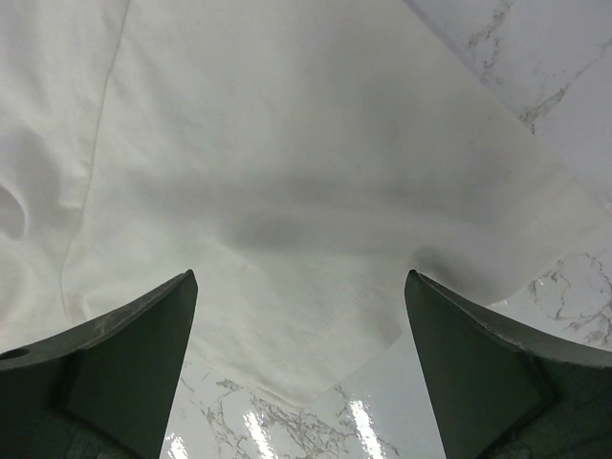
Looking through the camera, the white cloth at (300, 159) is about 16.0 centimeters away.
